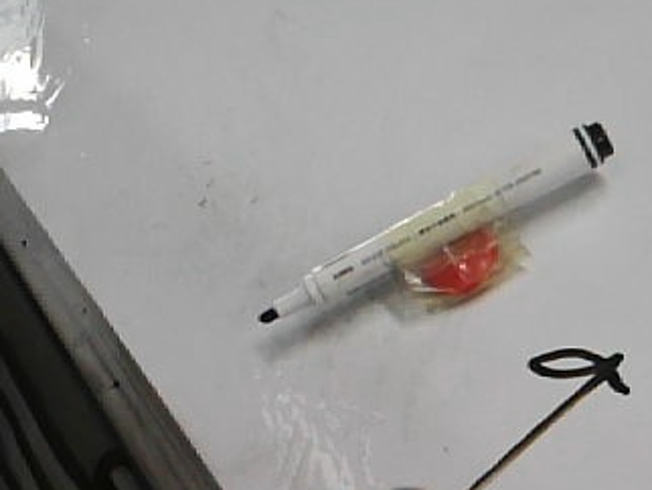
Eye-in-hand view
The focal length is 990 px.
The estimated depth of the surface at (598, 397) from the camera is 30.5 centimeters.
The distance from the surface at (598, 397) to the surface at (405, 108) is 15.7 centimeters.
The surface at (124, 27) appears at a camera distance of 53.7 centimeters.
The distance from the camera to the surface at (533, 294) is 33.6 centimeters.
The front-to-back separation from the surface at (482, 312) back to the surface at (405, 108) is 6.9 centimeters.
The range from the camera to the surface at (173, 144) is 46.6 centimeters.
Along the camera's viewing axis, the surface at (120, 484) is 41.3 centimeters out.
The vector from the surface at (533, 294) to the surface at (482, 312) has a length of 1.9 centimeters.
